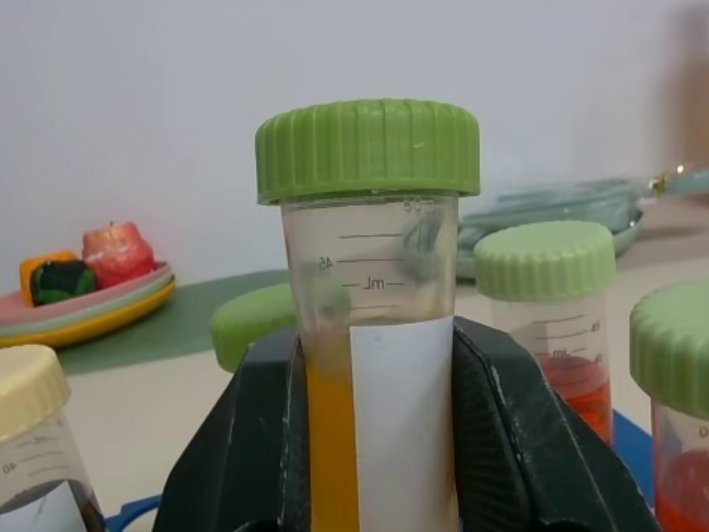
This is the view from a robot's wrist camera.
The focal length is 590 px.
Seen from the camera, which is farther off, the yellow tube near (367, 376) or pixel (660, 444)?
Pixel (660, 444)
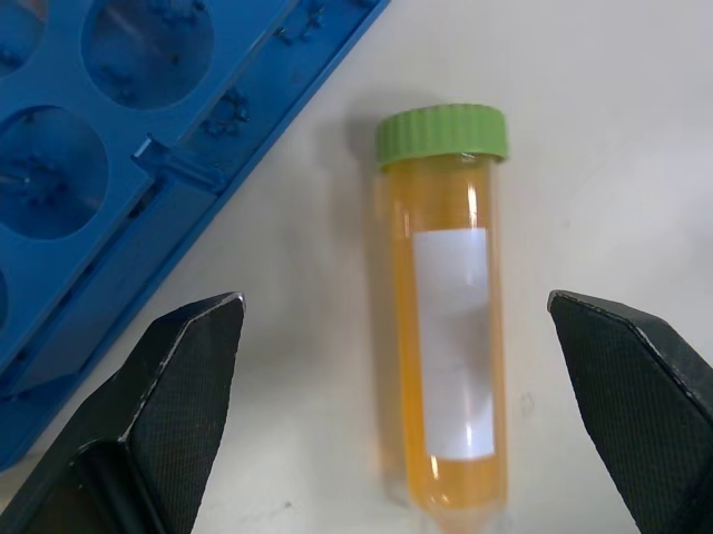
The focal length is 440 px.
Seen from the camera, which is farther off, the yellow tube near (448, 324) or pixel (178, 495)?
The yellow tube near (448, 324)
